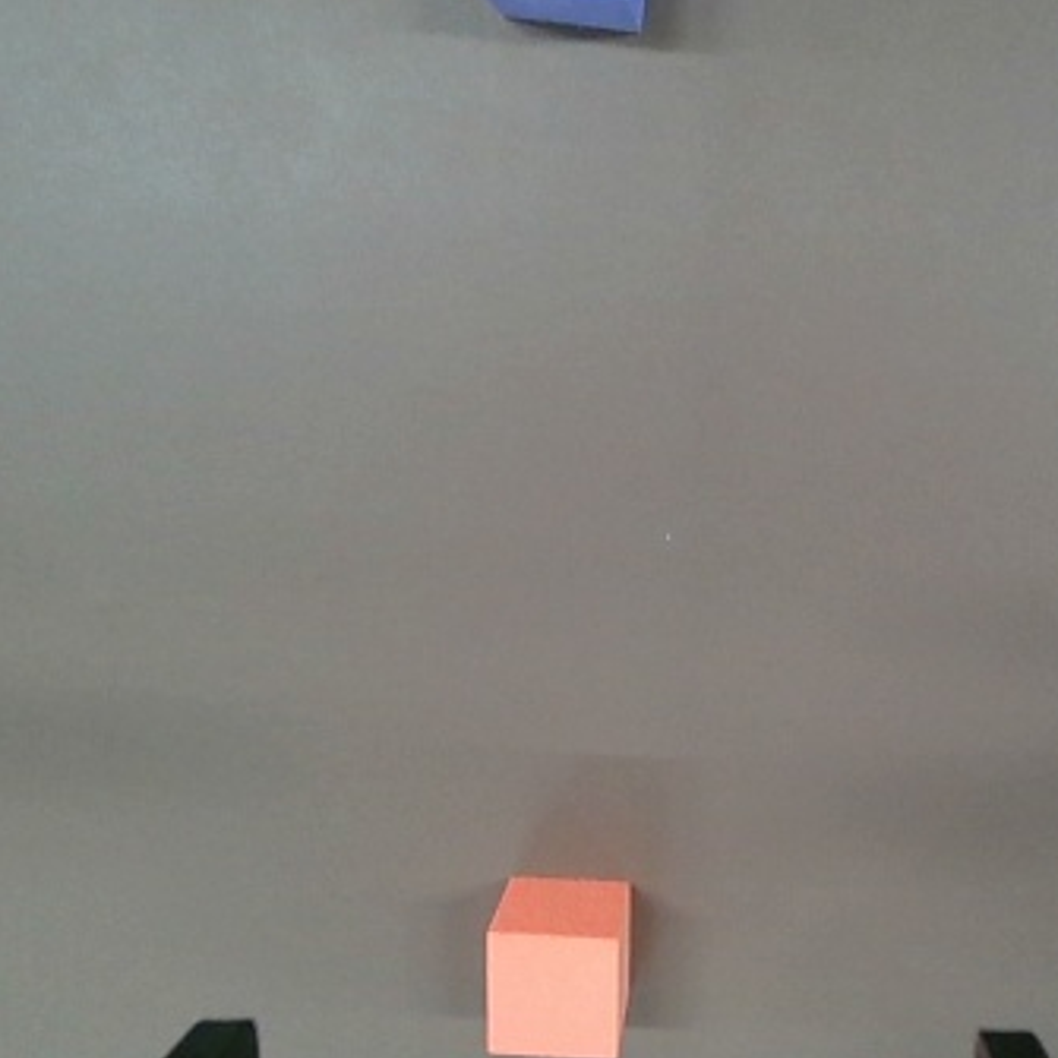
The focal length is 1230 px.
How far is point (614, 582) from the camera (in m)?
0.570
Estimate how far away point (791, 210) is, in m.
0.526
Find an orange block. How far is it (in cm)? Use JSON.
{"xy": [557, 949], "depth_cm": 55.9}
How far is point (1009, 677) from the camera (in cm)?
57.8
